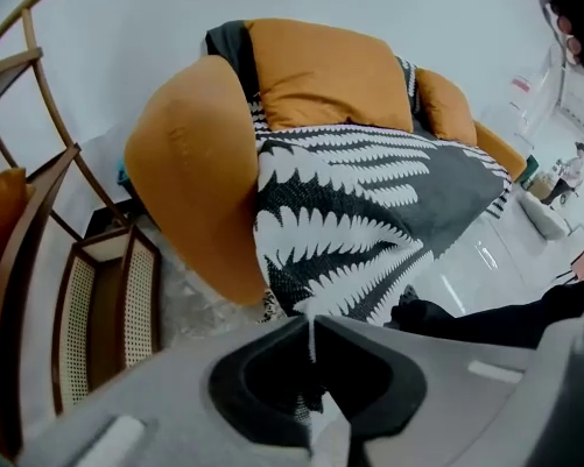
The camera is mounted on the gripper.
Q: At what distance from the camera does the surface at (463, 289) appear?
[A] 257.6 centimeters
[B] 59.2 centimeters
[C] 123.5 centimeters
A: [B]
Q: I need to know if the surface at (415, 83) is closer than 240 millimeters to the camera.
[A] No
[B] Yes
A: [A]
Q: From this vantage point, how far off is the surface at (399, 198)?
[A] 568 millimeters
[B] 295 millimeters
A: [B]
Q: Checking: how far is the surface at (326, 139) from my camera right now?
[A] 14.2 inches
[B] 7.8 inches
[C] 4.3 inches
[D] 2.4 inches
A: [A]
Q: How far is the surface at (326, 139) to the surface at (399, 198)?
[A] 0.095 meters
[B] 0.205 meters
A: [B]
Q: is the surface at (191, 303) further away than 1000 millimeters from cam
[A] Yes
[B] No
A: [B]
